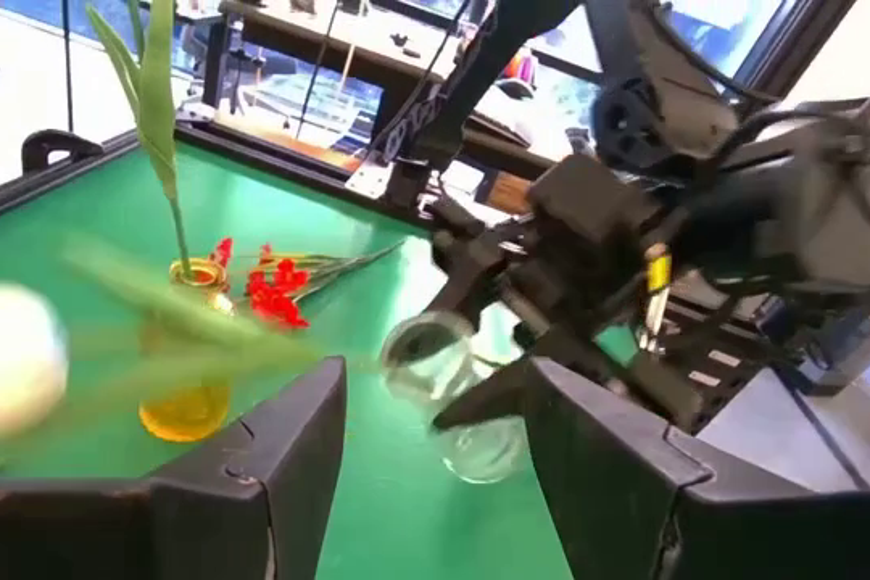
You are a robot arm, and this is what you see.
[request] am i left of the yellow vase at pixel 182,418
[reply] nope
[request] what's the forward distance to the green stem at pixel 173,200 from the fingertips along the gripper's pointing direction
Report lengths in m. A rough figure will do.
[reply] about 0.22 m
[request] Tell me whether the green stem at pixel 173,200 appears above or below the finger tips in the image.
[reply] above
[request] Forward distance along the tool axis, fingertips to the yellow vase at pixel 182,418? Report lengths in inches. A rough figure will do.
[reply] about 9 in
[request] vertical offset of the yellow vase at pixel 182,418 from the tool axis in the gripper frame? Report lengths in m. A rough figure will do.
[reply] 0.15 m down
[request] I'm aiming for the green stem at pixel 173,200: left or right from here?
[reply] left
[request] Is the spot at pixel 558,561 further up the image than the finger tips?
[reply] nope
